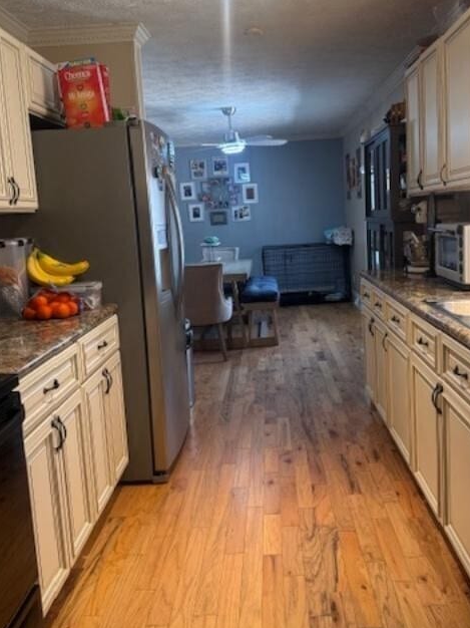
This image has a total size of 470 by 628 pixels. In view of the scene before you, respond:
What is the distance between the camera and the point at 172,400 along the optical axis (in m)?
3.03

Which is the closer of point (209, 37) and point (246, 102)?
point (209, 37)

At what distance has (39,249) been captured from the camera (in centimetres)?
274

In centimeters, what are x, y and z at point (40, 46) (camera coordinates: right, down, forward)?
(-117, -162, 337)

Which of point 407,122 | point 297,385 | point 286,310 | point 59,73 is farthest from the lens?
point 286,310

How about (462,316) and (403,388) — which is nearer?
(462,316)

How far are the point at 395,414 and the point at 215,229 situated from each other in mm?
6078

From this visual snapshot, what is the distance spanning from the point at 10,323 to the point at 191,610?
1.33 meters

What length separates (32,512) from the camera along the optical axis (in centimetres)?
168

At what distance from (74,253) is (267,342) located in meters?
3.17

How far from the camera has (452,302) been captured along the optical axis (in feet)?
7.47

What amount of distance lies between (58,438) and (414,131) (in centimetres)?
255

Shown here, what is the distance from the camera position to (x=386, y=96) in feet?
16.9

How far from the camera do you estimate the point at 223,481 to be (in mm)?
2839

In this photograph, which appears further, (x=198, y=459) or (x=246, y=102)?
(x=246, y=102)

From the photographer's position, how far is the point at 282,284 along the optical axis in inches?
326

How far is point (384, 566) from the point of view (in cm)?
205

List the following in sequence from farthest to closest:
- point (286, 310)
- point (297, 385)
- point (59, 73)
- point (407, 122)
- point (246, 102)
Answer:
point (286, 310), point (246, 102), point (297, 385), point (407, 122), point (59, 73)

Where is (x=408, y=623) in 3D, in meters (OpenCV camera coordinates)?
(0.55, 0.98, 1.76)

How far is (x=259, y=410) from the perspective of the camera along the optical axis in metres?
3.79

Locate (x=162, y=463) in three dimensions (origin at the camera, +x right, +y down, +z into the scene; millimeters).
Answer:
(-365, 763, 2874)

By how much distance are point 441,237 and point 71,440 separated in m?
1.99

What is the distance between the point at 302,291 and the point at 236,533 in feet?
19.3
